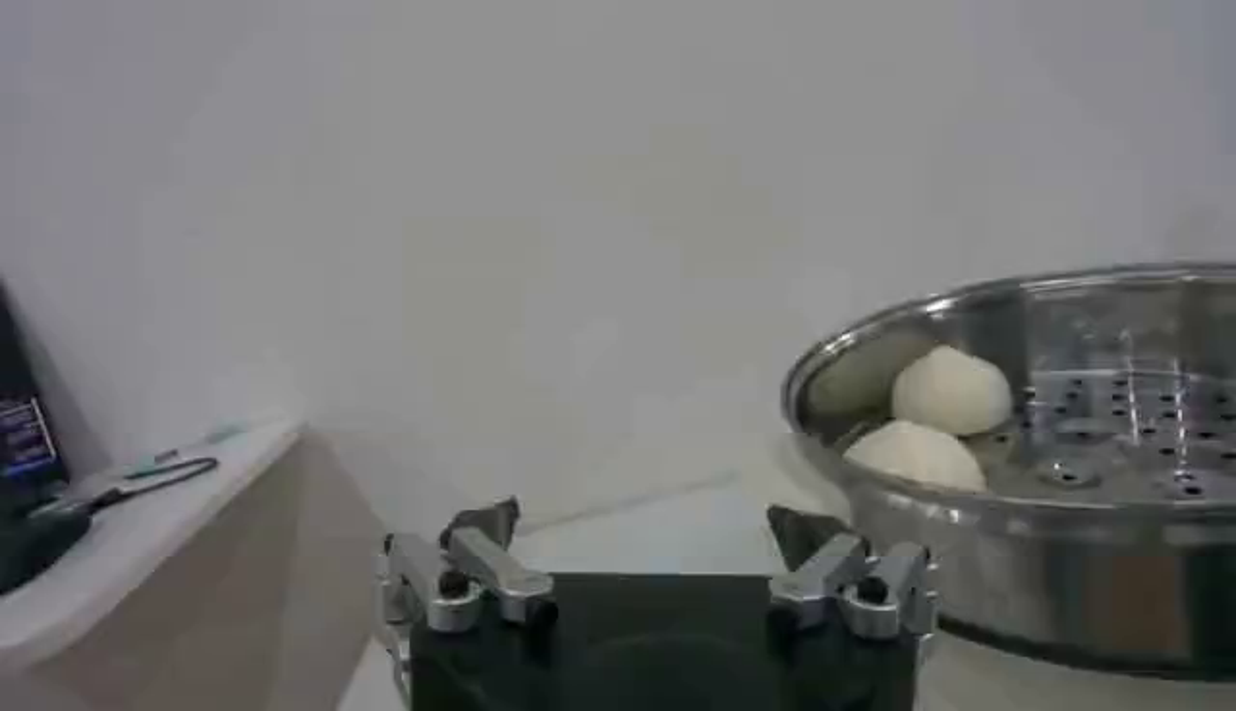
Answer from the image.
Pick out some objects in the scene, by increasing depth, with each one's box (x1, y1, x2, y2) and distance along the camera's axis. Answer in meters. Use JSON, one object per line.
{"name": "metal steamer pot", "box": [782, 265, 1236, 678], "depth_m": 0.219}
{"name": "white steamed bun", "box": [844, 421, 985, 491], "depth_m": 0.342}
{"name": "white steamed bun", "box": [892, 346, 1012, 437], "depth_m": 0.420}
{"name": "black cable", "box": [87, 458, 220, 514], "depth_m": 0.661}

